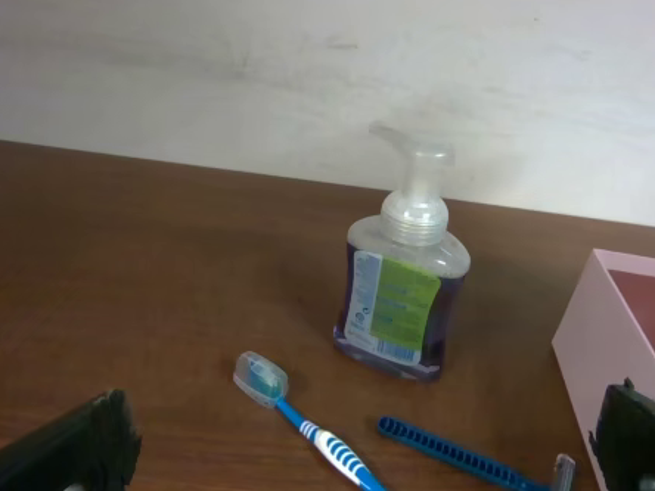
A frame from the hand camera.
1. How far back from the lens is the point at column 314, row 90, in m? Digits only.
0.57
2. So which is further, the point at column 517, row 350 or the point at column 602, row 67?
point at column 602, row 67
3. The point at column 331, row 177 — depth, in m? Digits only.
0.63
4. If you stretched a string from the point at column 331, row 177 straight to the point at column 145, row 40, how long would it be, in m? Digits only.
0.27
5. Tell me the distance between the camera and the point at column 484, row 375. Use m. Digits only.
0.35
6. What's the depth to the point at column 145, row 40, in m? Digits only.
0.57
7. So how far is the point at column 517, row 350 from the point at column 602, row 67, in m? Digits only.
0.37
8. What's the distance between the point at column 484, row 375 and the point at column 201, row 118, in m? Digits only.
0.45
